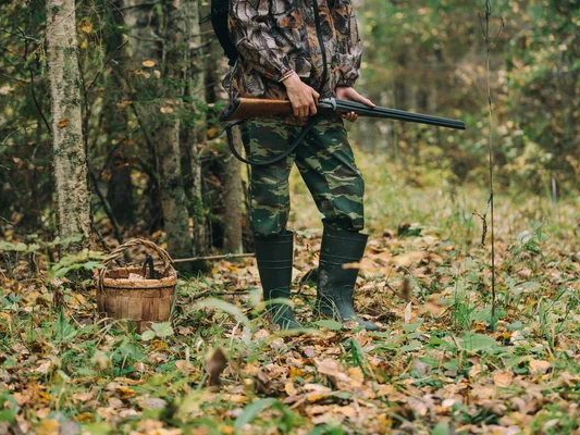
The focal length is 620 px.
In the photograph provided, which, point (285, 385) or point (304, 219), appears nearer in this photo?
point (285, 385)

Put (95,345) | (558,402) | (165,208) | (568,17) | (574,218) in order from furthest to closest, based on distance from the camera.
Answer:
1. (568,17)
2. (574,218)
3. (165,208)
4. (95,345)
5. (558,402)

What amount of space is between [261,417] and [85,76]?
3.75m

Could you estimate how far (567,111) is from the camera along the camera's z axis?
9.76 m

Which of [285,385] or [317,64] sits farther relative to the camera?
[317,64]

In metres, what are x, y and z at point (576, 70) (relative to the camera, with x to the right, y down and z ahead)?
(4.35, -2.24, 9.56)

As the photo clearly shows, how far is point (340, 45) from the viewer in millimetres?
3542

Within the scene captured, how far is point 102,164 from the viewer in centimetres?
554

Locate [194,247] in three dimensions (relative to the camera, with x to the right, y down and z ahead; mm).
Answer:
(-737, 230, 4774)

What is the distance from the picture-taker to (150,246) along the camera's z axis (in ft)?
10.8

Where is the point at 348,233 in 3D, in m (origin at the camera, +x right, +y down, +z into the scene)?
(0.33, 0.09, 3.55)

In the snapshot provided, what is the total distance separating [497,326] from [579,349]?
1.45 ft

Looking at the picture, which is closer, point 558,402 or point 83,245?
point 558,402

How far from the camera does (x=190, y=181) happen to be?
4.84 meters

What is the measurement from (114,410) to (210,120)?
3.10 metres

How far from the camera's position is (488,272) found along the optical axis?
14.8ft

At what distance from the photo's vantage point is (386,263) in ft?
16.2

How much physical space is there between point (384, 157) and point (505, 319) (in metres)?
7.18

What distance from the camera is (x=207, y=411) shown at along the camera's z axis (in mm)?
2269

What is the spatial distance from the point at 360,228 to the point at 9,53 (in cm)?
334

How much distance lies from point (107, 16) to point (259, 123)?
5.62 feet

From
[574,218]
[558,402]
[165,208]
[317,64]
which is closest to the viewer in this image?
[558,402]

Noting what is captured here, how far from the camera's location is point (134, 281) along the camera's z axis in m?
3.13
